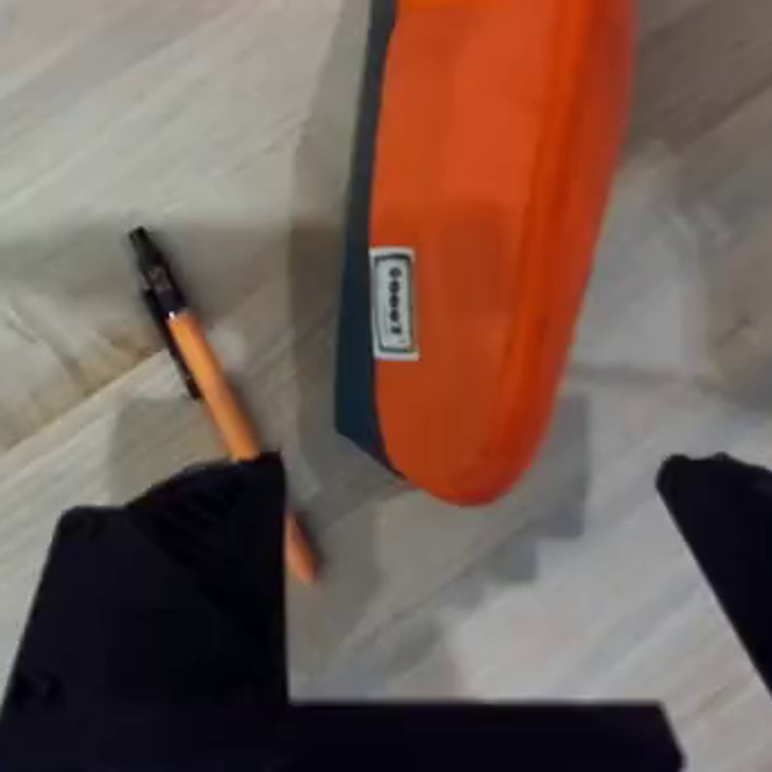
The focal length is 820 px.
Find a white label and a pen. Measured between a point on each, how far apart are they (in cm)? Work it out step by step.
White label: at (393, 260), depth ≈ 26.8 cm
Pen: at (188, 346), depth ≈ 29.7 cm
Offset across the image ≈ 7.5 cm
Depth offset = 29.7 − 26.8 = 2.9 cm
Distance = √(offset across the image² + depth offset²) = √(7.5² + 2.9²) = 8.0 cm
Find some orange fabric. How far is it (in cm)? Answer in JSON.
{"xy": [509, 68], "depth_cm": 22.5}
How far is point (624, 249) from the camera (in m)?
0.327
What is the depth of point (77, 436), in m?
0.303
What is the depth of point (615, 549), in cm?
33.6
